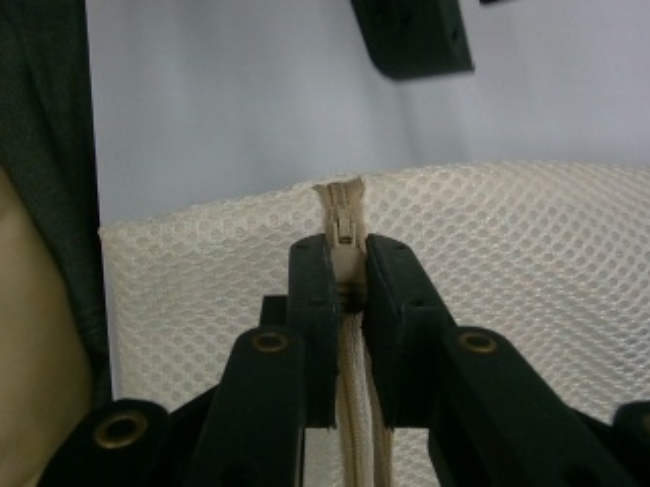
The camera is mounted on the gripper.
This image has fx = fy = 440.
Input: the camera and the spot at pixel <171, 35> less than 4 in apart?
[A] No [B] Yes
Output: A
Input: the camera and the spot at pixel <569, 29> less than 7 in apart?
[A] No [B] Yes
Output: A
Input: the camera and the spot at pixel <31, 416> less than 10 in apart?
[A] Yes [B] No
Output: A
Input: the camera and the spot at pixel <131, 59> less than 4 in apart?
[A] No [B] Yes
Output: A
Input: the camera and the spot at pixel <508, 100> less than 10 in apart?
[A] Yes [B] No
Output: A
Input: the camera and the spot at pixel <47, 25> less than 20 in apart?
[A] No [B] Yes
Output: B
